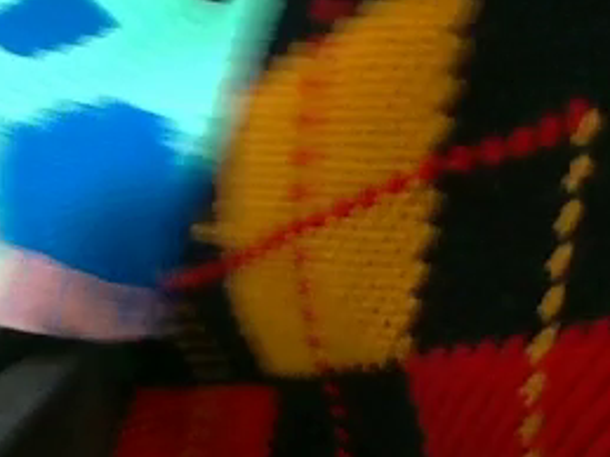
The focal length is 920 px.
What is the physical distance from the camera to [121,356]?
0.142 meters

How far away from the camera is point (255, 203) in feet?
0.367

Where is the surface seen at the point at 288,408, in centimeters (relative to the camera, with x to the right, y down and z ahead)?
(-0.2, 2.4, 12.2)

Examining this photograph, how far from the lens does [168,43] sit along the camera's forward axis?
0.129 meters

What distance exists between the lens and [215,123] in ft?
0.391

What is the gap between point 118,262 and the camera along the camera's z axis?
12.0 centimetres

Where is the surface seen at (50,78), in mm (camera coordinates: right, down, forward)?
(-35, -20, 124)

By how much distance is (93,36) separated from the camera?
0.130 metres

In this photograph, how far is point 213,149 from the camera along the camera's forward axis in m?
0.118

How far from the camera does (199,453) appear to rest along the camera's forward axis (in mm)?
133

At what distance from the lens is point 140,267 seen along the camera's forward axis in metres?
0.121
